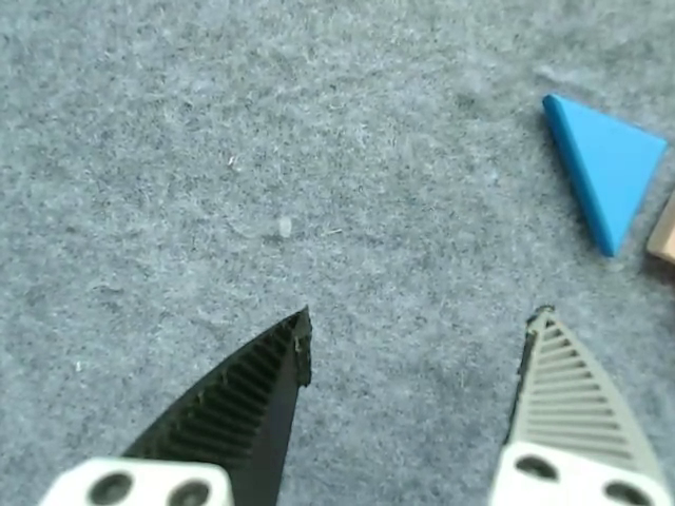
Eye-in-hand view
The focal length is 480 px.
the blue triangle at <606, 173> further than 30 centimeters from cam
No.
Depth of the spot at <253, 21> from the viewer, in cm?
Around 14.1 centimeters.
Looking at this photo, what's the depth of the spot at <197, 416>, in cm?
Around 9.0 centimeters.
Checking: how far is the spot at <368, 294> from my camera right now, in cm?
Around 14.5 centimeters.
